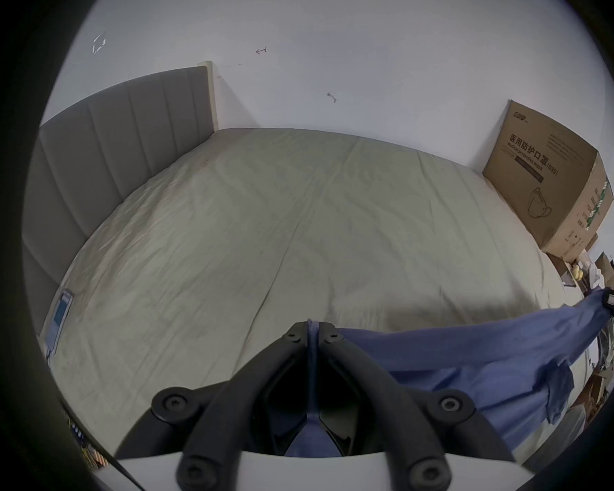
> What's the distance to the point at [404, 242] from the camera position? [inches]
13.5
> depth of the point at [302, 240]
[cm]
33.4
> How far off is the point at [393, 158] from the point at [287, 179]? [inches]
17.4
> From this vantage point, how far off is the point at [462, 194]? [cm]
51.2
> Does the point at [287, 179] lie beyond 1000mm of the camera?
No
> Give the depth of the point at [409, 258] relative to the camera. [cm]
31.6
